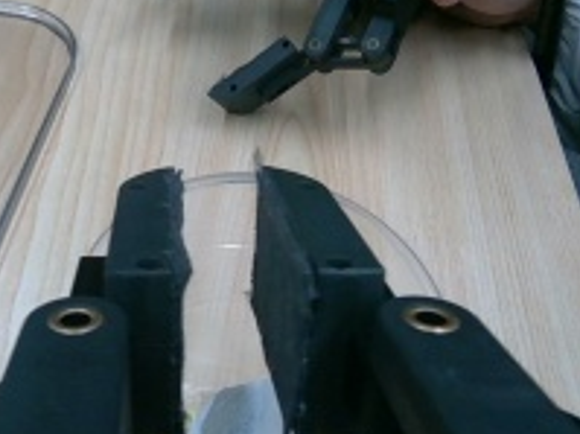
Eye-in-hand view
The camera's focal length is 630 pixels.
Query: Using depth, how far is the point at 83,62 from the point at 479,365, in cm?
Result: 26.8 cm
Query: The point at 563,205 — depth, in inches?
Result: 11.3 in
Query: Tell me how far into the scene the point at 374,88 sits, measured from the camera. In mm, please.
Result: 317 mm
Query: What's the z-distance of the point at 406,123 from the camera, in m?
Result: 0.304 m
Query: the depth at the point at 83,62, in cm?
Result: 29.5 cm
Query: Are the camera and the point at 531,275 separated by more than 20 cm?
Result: Yes
